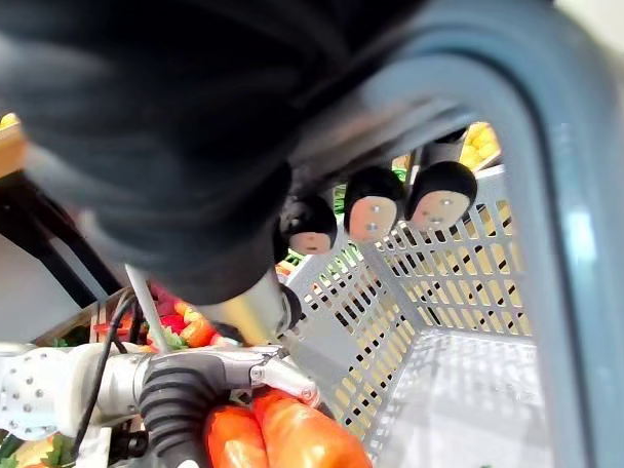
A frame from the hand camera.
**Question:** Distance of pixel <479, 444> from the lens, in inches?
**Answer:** 10.5 in.

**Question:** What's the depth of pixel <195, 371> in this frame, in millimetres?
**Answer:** 171 mm.

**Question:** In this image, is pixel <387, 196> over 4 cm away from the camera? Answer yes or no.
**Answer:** Yes.

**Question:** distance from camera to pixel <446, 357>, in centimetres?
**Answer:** 34.8 cm.

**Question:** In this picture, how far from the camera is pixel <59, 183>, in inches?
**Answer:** 2.1 in.

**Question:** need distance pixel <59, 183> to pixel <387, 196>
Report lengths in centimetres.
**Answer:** 7.8 cm.

